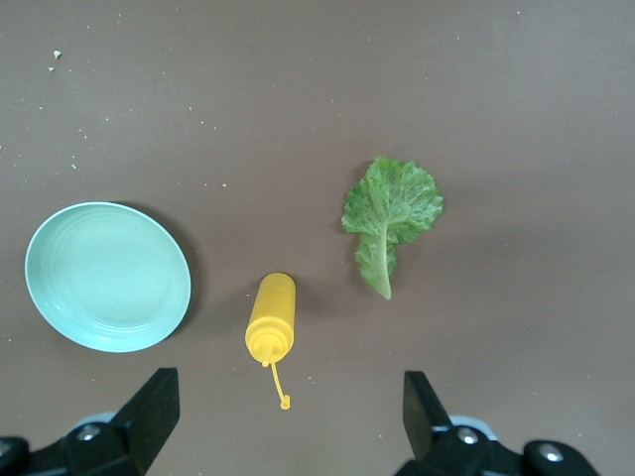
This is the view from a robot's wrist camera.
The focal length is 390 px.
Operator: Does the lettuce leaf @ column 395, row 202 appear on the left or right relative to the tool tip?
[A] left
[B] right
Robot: B
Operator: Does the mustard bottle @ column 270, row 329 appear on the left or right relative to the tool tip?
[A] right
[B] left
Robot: B
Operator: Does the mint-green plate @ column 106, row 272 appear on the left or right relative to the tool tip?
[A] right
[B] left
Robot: B
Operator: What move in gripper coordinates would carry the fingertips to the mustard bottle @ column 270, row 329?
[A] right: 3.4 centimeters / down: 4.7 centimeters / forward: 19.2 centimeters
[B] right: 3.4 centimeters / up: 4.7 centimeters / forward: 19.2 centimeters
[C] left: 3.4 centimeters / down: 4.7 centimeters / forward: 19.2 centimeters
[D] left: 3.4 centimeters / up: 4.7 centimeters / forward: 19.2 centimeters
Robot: C
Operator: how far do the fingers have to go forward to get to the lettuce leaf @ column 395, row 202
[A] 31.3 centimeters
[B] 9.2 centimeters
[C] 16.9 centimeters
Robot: A
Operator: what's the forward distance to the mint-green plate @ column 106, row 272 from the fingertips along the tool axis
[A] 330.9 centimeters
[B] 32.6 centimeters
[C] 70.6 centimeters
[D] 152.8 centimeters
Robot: B
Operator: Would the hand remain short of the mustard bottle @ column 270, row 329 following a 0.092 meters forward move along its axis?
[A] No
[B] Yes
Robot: B
